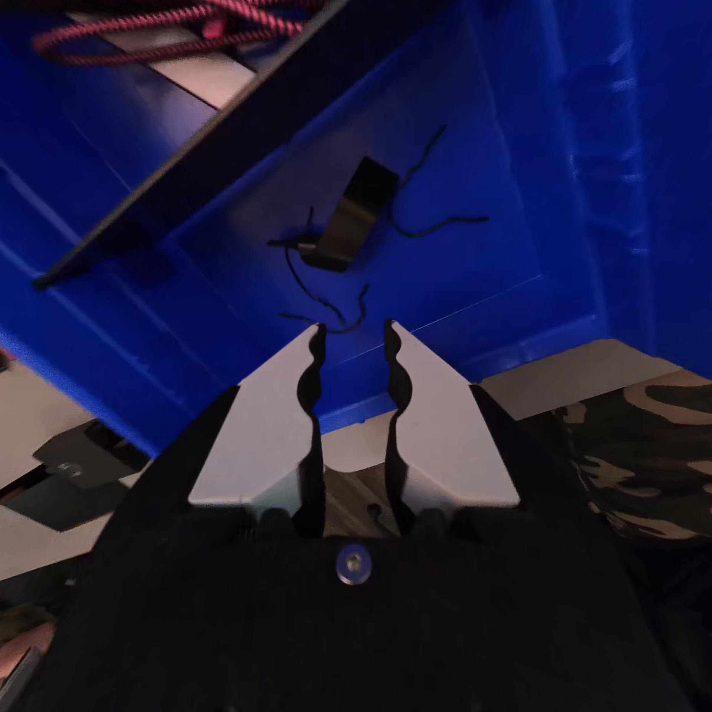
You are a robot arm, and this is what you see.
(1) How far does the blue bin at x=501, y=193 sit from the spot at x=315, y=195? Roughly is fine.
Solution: Roughly 97mm in a straight line.
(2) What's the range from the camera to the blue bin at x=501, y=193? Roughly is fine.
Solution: 154mm from the camera.
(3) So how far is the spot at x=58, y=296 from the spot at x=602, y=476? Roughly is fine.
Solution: It's about 470mm.
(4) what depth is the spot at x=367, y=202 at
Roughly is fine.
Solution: 149mm.
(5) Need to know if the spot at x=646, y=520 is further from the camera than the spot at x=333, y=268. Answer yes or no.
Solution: yes
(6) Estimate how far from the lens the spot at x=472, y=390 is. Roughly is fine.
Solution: 91mm from the camera.
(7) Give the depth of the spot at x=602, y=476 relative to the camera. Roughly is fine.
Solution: That's 326mm.
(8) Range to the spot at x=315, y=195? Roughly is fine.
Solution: Somewhere near 163mm.
